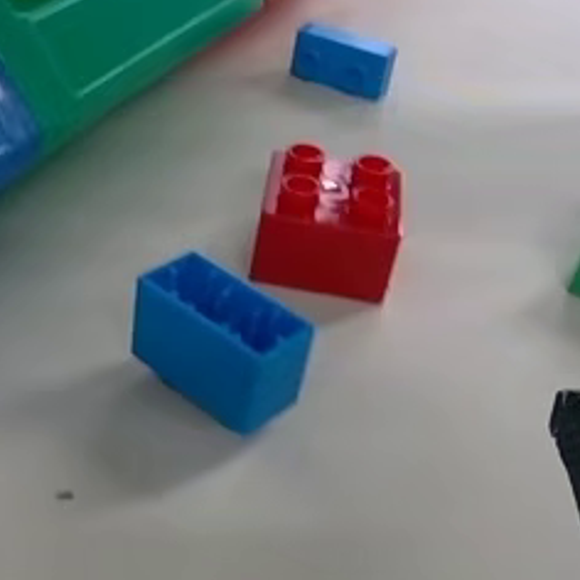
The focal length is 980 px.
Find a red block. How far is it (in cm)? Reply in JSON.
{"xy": [328, 234], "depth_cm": 20.9}
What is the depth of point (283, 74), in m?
0.304
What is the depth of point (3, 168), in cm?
19.5
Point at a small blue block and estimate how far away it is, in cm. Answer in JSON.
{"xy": [219, 340], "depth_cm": 17.1}
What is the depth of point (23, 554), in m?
0.156
